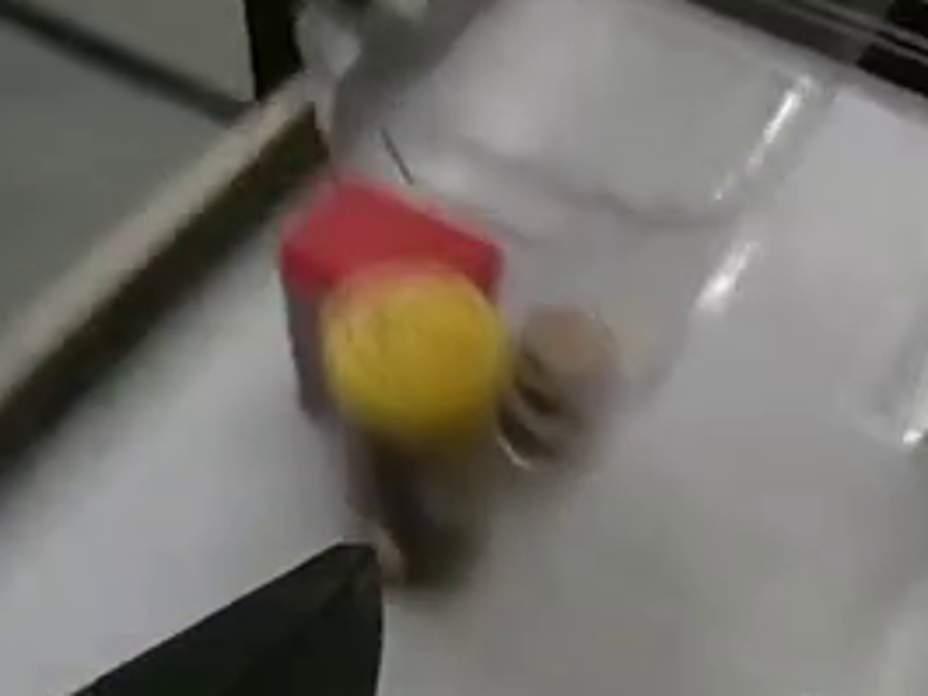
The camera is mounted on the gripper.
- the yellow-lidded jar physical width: 4cm.
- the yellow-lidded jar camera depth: 32cm.
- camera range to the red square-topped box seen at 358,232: 36cm.
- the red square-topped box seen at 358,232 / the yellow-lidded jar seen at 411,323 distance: 6cm.
